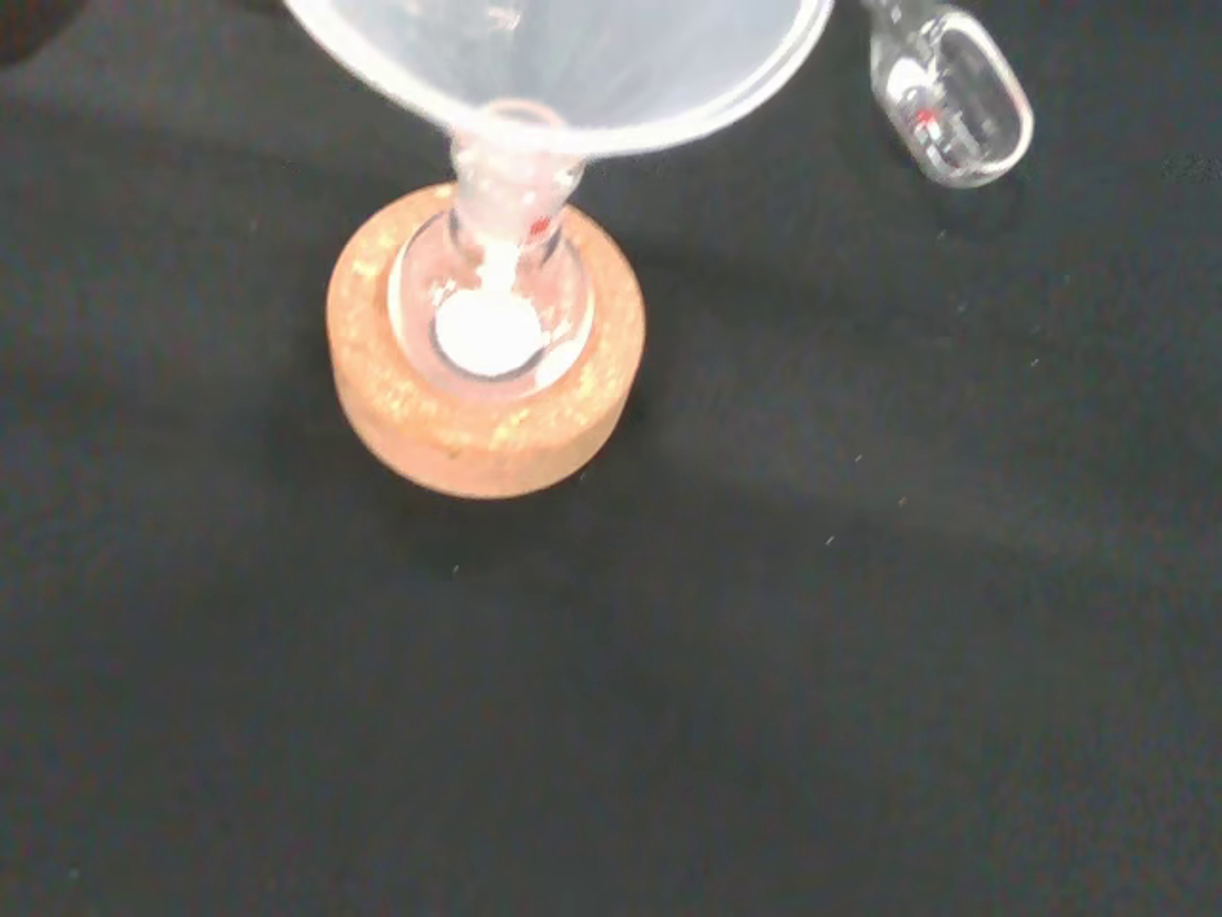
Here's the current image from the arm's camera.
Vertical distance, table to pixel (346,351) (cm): 2.9
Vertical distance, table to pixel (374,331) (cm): 3.1
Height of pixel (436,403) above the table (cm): 3.0
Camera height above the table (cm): 28.6
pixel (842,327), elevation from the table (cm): 0.0
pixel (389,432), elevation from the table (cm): 2.3
